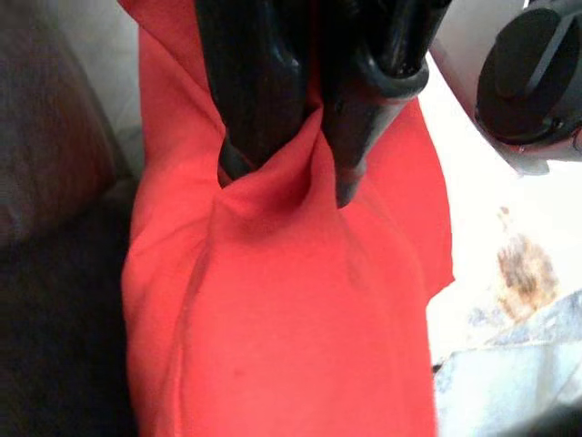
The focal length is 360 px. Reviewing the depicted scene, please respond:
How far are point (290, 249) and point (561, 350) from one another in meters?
0.835

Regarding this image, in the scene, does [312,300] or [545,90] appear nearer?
[312,300]

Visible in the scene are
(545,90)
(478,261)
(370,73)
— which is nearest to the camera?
(370,73)

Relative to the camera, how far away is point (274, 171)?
61mm

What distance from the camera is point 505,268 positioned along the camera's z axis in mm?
603

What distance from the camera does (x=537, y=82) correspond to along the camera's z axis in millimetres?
211

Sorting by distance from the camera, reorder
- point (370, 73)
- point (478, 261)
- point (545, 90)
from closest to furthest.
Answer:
point (370, 73), point (545, 90), point (478, 261)

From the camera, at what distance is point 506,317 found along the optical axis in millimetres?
629

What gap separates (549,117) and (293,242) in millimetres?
213

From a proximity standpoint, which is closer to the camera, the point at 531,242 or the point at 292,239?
the point at 292,239

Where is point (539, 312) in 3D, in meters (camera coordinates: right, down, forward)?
(0.442, 0.171, 0.644)

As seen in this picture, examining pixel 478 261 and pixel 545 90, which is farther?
pixel 478 261

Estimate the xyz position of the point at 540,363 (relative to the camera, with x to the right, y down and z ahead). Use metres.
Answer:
(0.466, 0.276, 0.677)

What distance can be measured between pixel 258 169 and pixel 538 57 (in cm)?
22.4

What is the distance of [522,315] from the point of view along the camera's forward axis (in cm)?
63.7

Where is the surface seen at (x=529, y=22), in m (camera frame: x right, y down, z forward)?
(0.141, -0.117, 0.214)

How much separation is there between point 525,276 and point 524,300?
0.048m

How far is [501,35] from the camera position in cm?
23.0

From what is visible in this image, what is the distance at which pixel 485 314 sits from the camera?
61.7 cm

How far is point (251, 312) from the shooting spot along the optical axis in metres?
0.063

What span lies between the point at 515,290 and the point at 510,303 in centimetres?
2.4

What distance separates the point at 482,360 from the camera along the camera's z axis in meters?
0.643

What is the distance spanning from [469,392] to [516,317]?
0.163 metres
